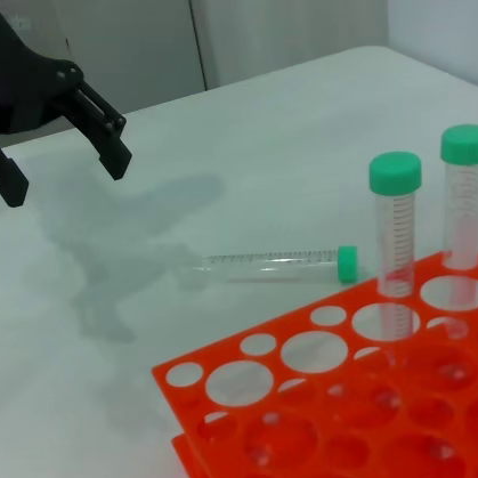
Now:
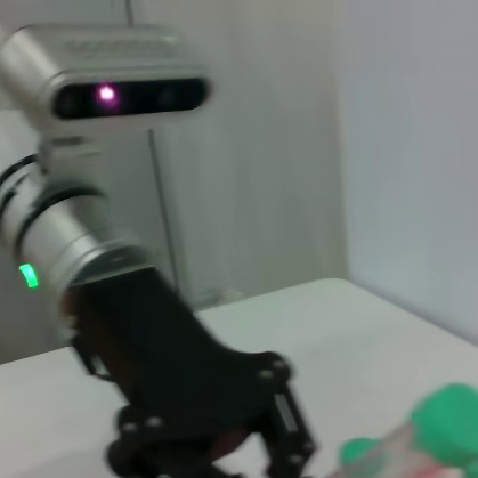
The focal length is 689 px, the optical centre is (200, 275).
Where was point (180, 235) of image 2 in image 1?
[208, 26]
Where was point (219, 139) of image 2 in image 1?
out of view
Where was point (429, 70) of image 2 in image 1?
out of view
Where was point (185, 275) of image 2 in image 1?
[213, 72]
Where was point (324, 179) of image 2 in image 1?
out of view
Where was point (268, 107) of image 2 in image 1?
out of view
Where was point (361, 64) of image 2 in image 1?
out of view
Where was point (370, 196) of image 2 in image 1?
out of view
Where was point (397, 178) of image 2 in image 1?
out of view
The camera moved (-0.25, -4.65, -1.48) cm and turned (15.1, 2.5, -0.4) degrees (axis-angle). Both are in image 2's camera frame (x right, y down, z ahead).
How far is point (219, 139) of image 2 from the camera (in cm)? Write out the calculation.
In image 1: out of view, so can't triangulate
Depth ≈ 154.2 cm
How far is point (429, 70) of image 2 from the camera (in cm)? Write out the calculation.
In image 1: out of view, so can't triangulate
Depth ≈ 62.9 cm
